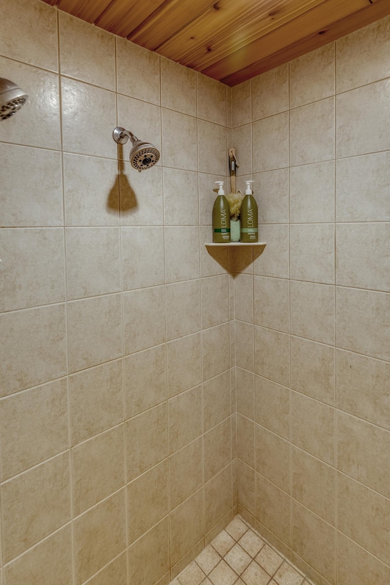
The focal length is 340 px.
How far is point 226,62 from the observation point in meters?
1.37

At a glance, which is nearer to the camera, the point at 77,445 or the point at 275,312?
the point at 77,445

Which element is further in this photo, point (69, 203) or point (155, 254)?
point (155, 254)

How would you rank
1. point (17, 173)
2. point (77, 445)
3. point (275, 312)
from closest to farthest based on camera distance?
point (17, 173) → point (77, 445) → point (275, 312)

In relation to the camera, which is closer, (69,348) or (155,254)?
(69,348)

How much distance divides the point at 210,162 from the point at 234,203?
0.22 m

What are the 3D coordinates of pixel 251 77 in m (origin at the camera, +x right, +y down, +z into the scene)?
(0.26, -0.96, 1.51)

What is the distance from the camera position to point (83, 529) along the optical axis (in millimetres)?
1176

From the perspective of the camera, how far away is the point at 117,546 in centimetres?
128

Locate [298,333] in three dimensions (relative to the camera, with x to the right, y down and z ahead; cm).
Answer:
(44, 17, 145)

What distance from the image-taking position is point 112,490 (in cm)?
125

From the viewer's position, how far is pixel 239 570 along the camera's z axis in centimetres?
151

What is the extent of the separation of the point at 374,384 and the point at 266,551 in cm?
101

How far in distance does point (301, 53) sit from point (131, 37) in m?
0.65

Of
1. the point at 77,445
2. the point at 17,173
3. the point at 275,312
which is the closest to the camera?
the point at 17,173

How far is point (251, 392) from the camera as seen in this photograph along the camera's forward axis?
1679mm

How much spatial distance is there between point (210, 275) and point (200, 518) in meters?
1.15

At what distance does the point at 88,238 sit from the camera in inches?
44.9

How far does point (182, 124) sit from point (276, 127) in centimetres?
40

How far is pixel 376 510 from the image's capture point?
1245 millimetres

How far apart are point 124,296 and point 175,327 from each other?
0.29m

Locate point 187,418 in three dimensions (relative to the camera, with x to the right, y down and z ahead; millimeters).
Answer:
(-34, 564, 1511)

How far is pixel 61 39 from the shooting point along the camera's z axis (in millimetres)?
1039
